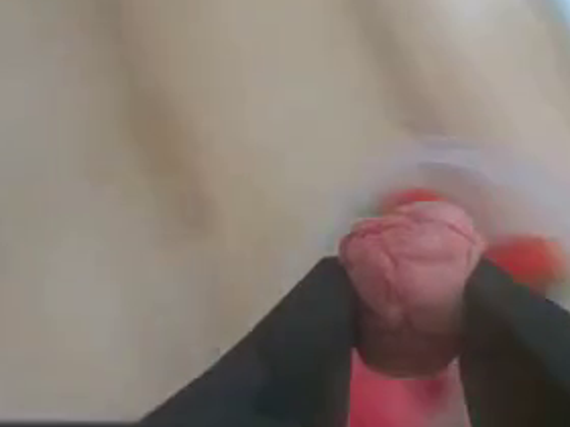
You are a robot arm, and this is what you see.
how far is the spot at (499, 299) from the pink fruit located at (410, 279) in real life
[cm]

roughly 1.4 cm

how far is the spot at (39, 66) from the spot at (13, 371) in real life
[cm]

roughly 13.4 cm

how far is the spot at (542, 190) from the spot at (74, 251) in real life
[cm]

roughly 22.9 cm

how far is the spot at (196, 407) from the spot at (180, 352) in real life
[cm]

roughly 20.9 cm

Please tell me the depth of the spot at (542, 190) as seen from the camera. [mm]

roughly 335 mm

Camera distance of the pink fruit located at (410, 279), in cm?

roughly 9.6 cm

